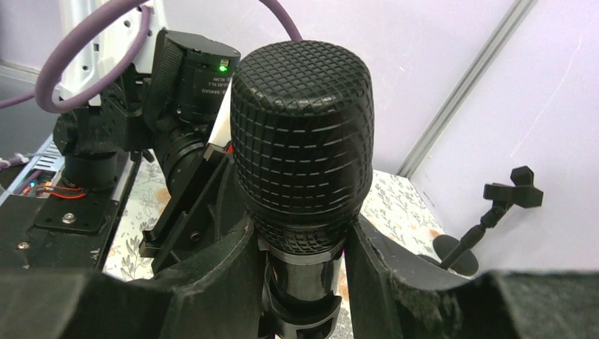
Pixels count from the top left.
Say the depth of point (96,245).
roughly 41.1 cm
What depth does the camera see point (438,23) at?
roughly 73.8 cm
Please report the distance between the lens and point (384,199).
roughly 80.2 cm
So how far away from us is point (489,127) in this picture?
roughly 76.4 cm
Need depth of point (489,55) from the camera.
roughly 78.5 cm
